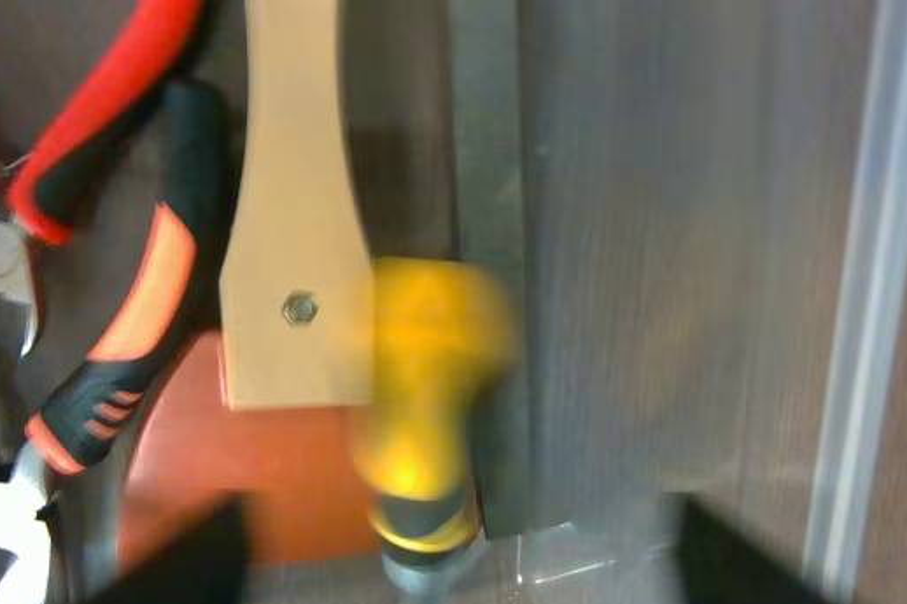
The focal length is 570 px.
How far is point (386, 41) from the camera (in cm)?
13.9
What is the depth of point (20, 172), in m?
0.114
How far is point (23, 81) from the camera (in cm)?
12.3
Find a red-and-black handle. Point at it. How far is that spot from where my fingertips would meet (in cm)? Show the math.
Where the fingertips would meet: pixel (459, 522), depth: about 9.5 cm
Red-and-black handle: pixel (74, 428), depth: about 12.5 cm
Forward = object depth - fingertip depth = 12.5 - 9.5 = 3.0 cm
Right of the fingertips: about -8.6 cm
Down from the fingertips: about -0.9 cm
Total distance = sqrt(forward^2 + right^2 + down^2) = sqrt(3.0^2 + (-8.6)^2 + (-0.9)^2) = 9.2 cm
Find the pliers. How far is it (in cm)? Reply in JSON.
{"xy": [77, 140], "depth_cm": 11.4}
